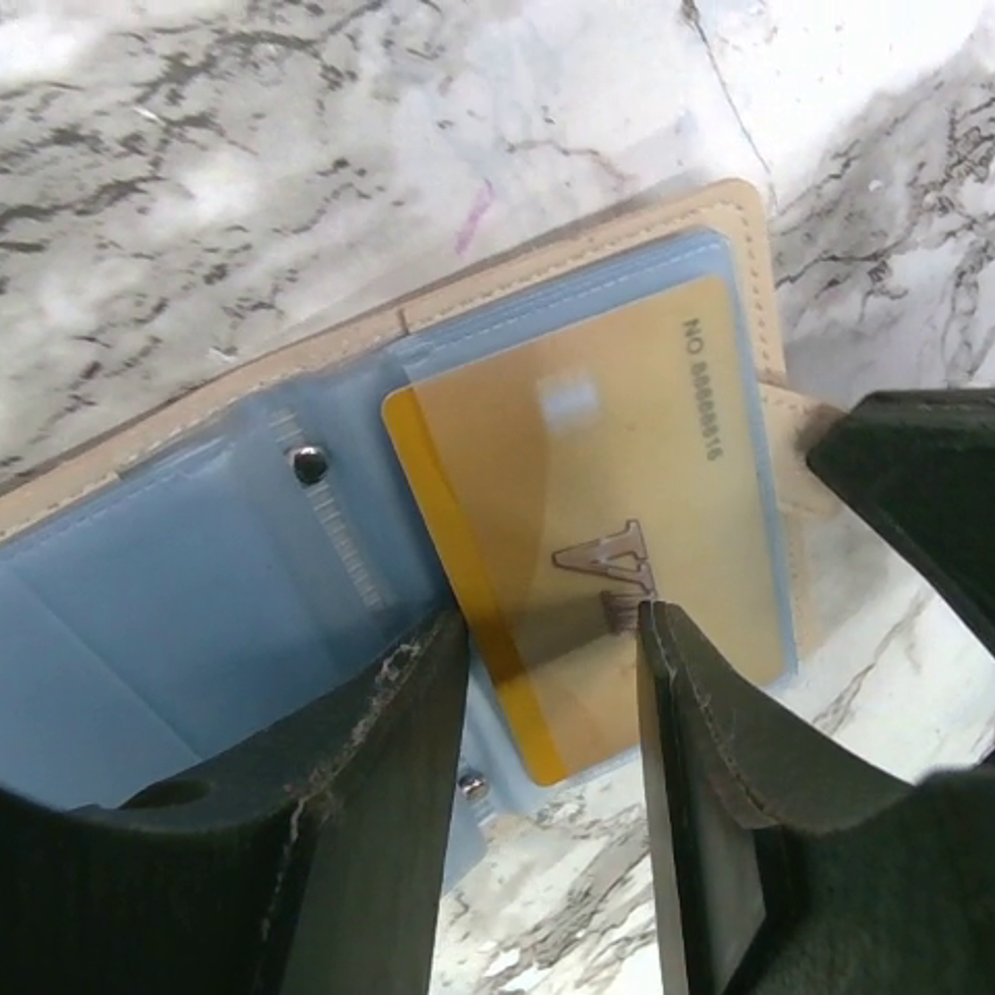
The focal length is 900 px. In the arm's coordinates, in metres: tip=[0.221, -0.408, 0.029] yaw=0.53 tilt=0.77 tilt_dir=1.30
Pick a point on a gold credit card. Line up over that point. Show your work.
Gold credit card: at (575, 444)
Where the gripper would land: (544, 613)
Offset right in the picture ≈ 0.006 m
Offset up in the picture ≈ 0.029 m
Picture right, in the arm's axes = (cos(yaw), sin(yaw)) = (cos(0.53), sin(0.53)) = (0.863, 0.506)
Picture up, in the arm's axes = (-sin(yaw), cos(yaw)) = (-0.506, 0.863)
Move = offset right × picture right + offset up × picture up = 0.006 × (0.863, 0.506) + 0.029 × (-0.506, 0.863) = (-0.009, 0.028) m
Goal = tip + move = (0.221, -0.408) + (-0.009, 0.028) = (0.212, -0.380) m
Distance to move = √((-0.009)² + 0.028²) = 0.029 m
Lined up already (within 0.02 m)? 0.029 ≥ 0.02, so no
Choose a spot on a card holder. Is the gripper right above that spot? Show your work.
Card holder: at (173, 602)
Where the gripper would land: (544, 613)
Offset right in the picture ≈ -0.055 m
Offset up in the picture ≈ 0.015 m
Picture right, in the arm's axes = (cos(yaw), sin(yaw)) = (cos(0.53), sin(0.53)) = (0.863, 0.506)
Picture up, in the arm's axes = (-sin(yaw), cos(yaw)) = (-0.506, 0.863)
Move = offset right × picture right + offset up × picture up = -0.055 × (0.863, 0.506) + 0.015 × (-0.506, 0.863) = (-0.055, -0.015) m
Goal = tip + move = (0.221, -0.408) + (-0.055, -0.015) = (0.166, -0.423) m
Distance to move = √((-0.055)² + (-0.015)²) = 0.057 m
Lined up (within 0.02 m)? 0.057 ≥ 0.02, so no
